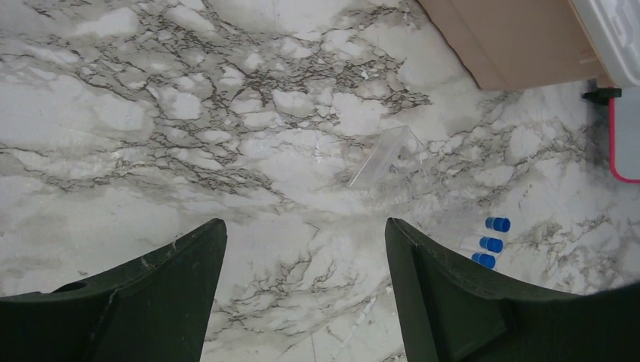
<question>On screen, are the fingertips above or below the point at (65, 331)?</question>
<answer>above</answer>
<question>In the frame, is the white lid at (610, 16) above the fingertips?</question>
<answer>yes</answer>
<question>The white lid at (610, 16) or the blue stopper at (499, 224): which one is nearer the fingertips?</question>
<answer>the blue stopper</answer>
